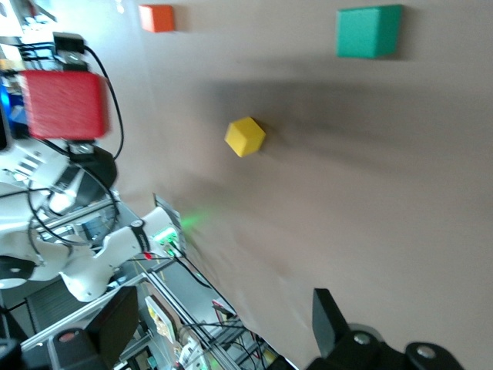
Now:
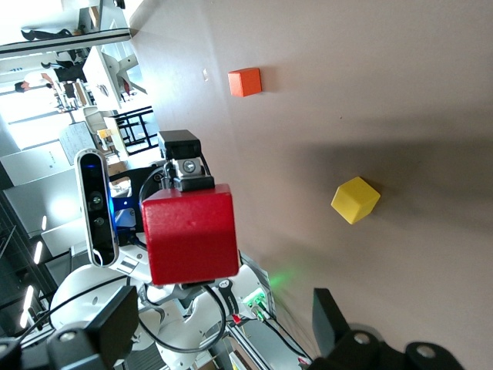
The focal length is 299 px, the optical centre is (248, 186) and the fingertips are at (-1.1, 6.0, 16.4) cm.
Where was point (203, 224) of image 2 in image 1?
[76, 94]
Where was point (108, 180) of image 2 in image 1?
[3, 75]
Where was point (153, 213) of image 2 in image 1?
[34, 81]
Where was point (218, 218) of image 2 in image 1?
[88, 90]
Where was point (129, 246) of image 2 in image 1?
[25, 141]
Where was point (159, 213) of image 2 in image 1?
[39, 82]
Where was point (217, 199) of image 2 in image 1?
[88, 77]
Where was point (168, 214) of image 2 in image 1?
[46, 84]
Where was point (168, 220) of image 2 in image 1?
[46, 88]
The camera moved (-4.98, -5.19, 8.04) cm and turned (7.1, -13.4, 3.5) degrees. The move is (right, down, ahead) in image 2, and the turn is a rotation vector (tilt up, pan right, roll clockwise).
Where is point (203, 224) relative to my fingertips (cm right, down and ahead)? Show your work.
Same point in image 1: (76, 94)
Lens distortion: small
With the camera's turn undone = (76, 94) rotated by (-7.1, 13.4, -3.5) degrees = (159, 147)
Disparity in y = 147 - 224 = -77 px
Pixels from centre = 147 - 186 = -39 px
Depth = (focal length · move down - pixels from centre · move ahead) / disparity = (299 · (-5.19) - (-39) · 8.04) / (-77) = (-1551.81 - (-313.56)) / (-77) = -1238.25 / (-77) = 16.1 cm
Right of the camera = (x - centre x) · depth / focal length = (203 - 248) · 16.1 / 299 = -2.4 cm
Down from the camera = (y - centre y) · depth / focal length = (224 - 186) · 16.1 / 299 = 2.0 cm
From the fingertips = (right, down, depth) - fingertips = (-2.4, 2.0, 16.1) - (-1.1, 6.0, 16.4) = (-1.3, -4.0, -0.3) cm
Between the fingers? no
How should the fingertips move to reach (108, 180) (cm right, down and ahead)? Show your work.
Same point in image 1: (3, 75)
Lens distortion: small
With the camera's turn undone = (3, 75) rotated by (-7.1, 13.4, -3.5) degrees = (104, 138)
Disparity in y = 138 - 180 = -42 px
Pixels from centre = 138 - 186 = -48 px
Depth = (focal length · move down - pixels from centre · move ahead) / disparity = (299 · (-5.19) - (-48) · 8.04) / (-42) = (-1551.81 - (-385.92)) / (-42) = -1165.89 / (-42) = 27.8 cm
Right of the camera = (x - centre x) · depth / focal length = (108 - 248) · 27.8 / 299 = -13.0 cm
Down from the camera = (y - centre y) · depth / focal length = (180 - 186) · 27.8 / 299 = -0.6 cm
From the fingertips = (right, down, depth) - fingertips = (-13.0, -0.6, 27.8) - (-1.1, 6.0, 16.4) = (-11.9, -6.6, 11.4) cm
Between the fingers? no
